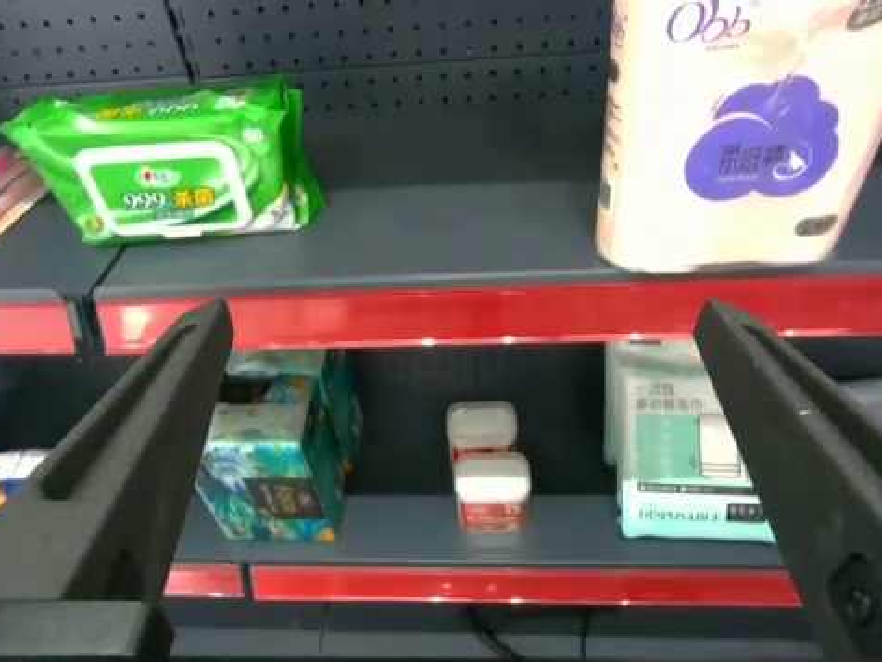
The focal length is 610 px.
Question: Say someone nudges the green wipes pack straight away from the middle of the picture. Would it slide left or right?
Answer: left

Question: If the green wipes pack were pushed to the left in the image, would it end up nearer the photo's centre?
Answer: no

